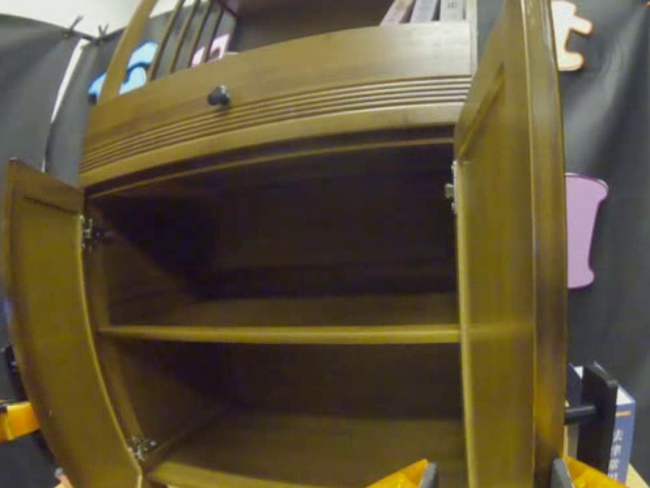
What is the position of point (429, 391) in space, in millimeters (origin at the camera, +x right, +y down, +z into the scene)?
(174, 296, 678)

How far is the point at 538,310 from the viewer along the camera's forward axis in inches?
4.21

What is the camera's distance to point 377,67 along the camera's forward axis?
1.169 ft

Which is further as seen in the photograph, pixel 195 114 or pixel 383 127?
pixel 195 114

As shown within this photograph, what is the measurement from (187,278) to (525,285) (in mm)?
728

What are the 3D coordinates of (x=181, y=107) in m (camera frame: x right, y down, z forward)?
(-0.177, -0.172, 0.433)

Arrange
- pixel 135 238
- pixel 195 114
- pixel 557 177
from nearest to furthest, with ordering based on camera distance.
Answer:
pixel 557 177 < pixel 195 114 < pixel 135 238

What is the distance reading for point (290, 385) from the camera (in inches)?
30.63

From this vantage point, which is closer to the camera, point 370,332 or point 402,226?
point 370,332

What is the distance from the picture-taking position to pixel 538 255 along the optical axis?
0.11 meters

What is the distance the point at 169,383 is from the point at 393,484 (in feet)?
2.23

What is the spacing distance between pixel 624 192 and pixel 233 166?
2.528ft

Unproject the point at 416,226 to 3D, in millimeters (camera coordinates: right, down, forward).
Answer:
(147, -32, 666)

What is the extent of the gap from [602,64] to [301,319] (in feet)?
2.95

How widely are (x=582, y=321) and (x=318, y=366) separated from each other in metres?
0.55

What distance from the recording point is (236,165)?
1.345 ft

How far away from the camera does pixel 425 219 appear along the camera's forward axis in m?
0.66

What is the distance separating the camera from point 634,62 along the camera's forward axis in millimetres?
720

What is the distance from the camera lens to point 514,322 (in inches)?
5.21

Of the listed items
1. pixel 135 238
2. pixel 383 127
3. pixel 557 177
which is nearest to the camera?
pixel 557 177

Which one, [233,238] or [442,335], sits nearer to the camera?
[442,335]

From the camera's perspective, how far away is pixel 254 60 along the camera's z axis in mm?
406

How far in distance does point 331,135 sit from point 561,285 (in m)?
0.28
